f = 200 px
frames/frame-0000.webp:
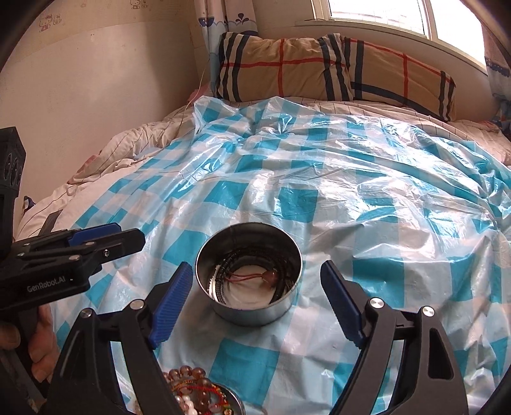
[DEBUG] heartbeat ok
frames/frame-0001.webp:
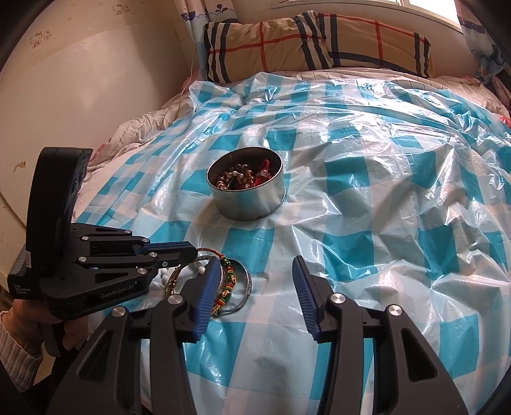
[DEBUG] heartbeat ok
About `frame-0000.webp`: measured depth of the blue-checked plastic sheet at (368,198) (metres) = 0.240
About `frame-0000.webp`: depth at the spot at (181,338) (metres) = 0.154
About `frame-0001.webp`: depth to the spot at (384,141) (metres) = 0.230
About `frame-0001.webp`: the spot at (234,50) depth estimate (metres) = 0.706
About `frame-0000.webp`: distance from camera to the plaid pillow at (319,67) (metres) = 0.611
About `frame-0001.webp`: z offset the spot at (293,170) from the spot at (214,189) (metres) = 0.060
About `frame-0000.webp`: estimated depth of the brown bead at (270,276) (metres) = 0.191
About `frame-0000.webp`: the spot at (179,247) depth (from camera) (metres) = 0.237
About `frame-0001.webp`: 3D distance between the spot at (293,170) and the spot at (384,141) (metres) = 0.150
